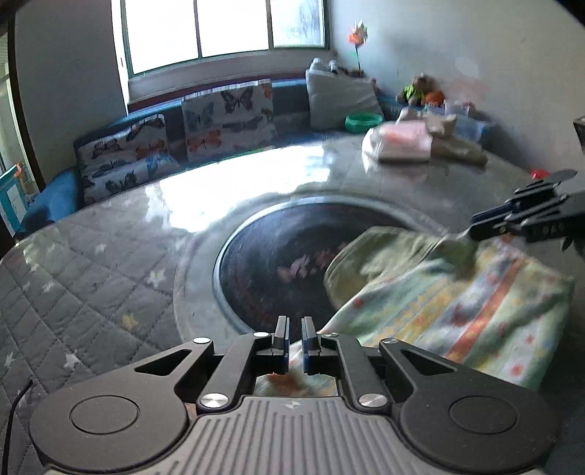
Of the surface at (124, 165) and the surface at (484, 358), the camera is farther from the surface at (124, 165).
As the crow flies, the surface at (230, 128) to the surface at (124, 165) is 0.70 metres.
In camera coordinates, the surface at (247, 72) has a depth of 2.08 metres.
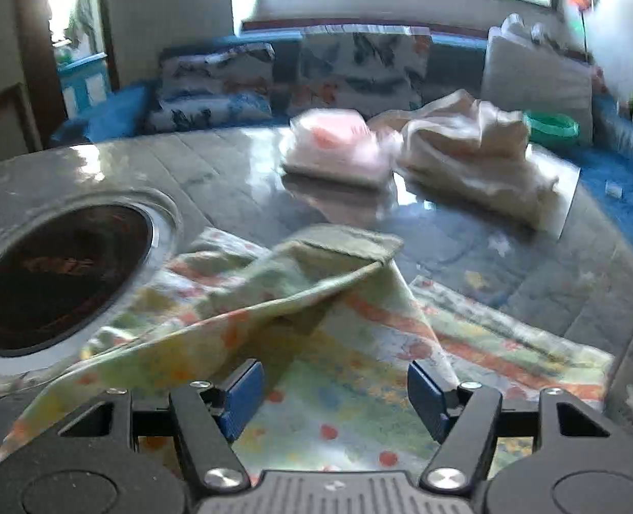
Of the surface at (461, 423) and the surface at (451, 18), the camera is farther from the surface at (451, 18).
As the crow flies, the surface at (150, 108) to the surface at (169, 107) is 0.16 metres.
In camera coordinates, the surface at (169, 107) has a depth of 1.62 metres.
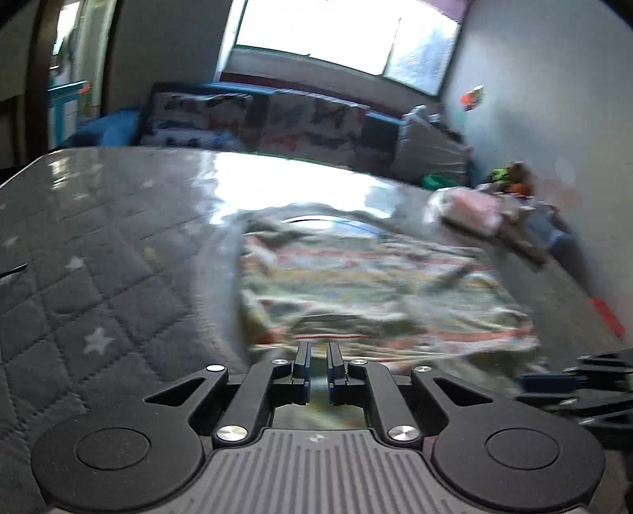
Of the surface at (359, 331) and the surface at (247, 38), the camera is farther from the surface at (247, 38).
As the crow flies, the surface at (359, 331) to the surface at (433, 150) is 2.00 metres.
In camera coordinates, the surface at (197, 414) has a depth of 0.07 metres.
